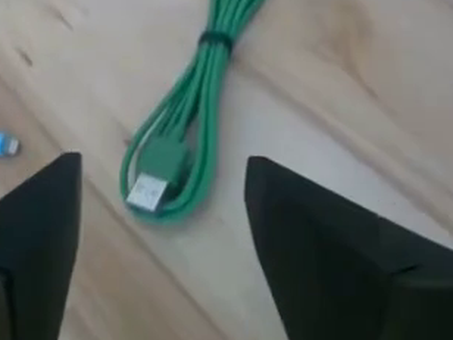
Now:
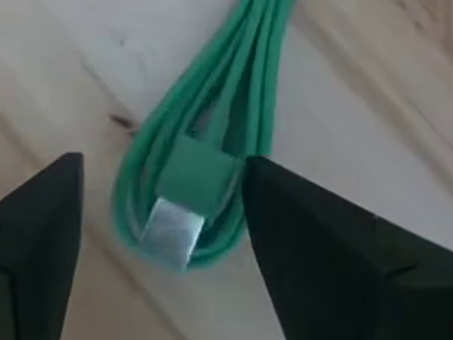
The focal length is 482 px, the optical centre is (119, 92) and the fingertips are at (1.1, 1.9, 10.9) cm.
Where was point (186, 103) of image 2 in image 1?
[159, 119]
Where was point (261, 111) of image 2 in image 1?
[206, 116]
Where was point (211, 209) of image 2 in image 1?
[173, 176]
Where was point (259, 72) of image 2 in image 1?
[204, 96]
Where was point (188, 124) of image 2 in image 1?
[160, 130]
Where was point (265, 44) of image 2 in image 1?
[207, 81]
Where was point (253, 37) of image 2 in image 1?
[199, 78]
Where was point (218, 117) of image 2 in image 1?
[181, 127]
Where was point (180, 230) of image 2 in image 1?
[151, 191]
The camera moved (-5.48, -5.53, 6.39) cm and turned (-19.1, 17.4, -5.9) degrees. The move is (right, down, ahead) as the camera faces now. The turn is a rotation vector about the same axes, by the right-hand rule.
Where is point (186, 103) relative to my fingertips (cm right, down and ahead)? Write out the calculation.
Same point in image 1: (159, 119)
Lens distortion: small
With the camera's turn undone = (159, 119) rotated by (19.1, -17.4, 5.9) degrees = (14, -51)
Shift in x = 14 - 186 = -172 px
Pixels from centre = 14 - 119 = -105 px
Depth = (focal length * move right - pixels from centre * move ahead) / shift = (482 * (-5.48) - (-105) * 6.39) / (-172) = (-2641.36 - (-670.95)) / (-172) = -1970.41 / (-172) = 11.5 cm
Right of the camera = (x - centre x) * depth / focal length = (186 - 119) * 11.5 / 482 = 1.6 cm
Down from the camera = (y - centre y) * depth / focal length = (103 - 92) * 11.5 / 482 = 0.3 cm
From the fingertips = (right, down, depth) - fingertips = (1.6, 0.3, 11.5) - (1.1, 1.9, 10.9) = (0.5, -1.6, 0.6) cm
Would closing now pinch that exact spot? maybe
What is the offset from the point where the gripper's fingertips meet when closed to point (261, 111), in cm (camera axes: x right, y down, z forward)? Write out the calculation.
Same point in image 1: (206, 116)
Lens distortion: small
With the camera's turn undone = (206, 116) rotated by (19.1, -17.4, 5.9) degrees = (63, -48)
Shift in x = 63 - 261 = -198 px
Pixels from centre = 63 - 119 = -56 px
Depth = (focal length * move right - pixels from centre * move ahead) / shift = (482 * (-5.48) - (-56) * 6.39) / (-198) = (-2641.36 - (-357.84)) / (-198) = -2283.52 / (-198) = 11.5 cm
Right of the camera = (x - centre x) * depth / focal length = (261 - 119) * 11.5 / 482 = 3.4 cm
Down from the camera = (y - centre y) * depth / focal length = (111 - 92) * 11.5 / 482 = 0.5 cm
From the fingertips = (right, down, depth) - fingertips = (3.4, 0.5, 11.5) - (1.1, 1.9, 10.9) = (2.3, -1.4, 0.6) cm
Would closing now pinch that exact spot? maybe
